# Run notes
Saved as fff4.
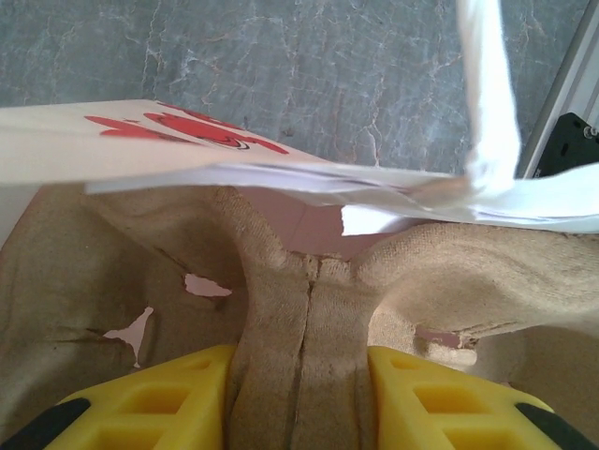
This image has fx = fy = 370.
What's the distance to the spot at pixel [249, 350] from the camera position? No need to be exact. about 8cm
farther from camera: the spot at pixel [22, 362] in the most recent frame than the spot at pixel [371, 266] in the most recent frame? yes
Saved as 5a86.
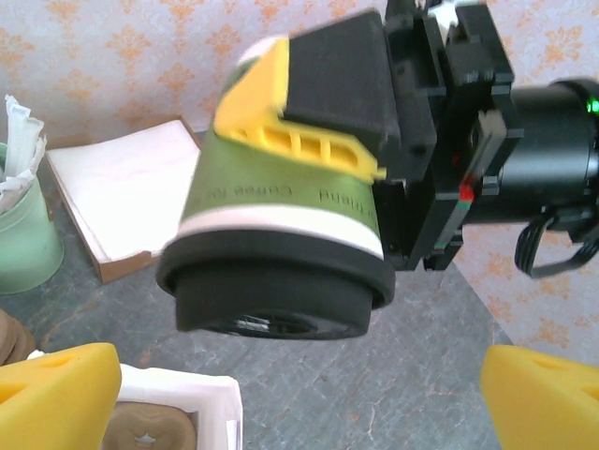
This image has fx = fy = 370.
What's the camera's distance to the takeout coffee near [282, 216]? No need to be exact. about 11cm
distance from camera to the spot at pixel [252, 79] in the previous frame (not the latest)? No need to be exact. about 32cm
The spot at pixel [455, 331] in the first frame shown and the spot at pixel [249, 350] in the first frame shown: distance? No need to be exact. about 7cm
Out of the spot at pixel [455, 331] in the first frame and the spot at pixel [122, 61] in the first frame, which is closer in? the spot at pixel [455, 331] in the first frame
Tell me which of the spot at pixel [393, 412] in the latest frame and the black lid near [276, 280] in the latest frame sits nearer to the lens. the black lid near [276, 280] in the latest frame
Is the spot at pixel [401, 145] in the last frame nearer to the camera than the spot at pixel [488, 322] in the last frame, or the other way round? the spot at pixel [401, 145] in the last frame
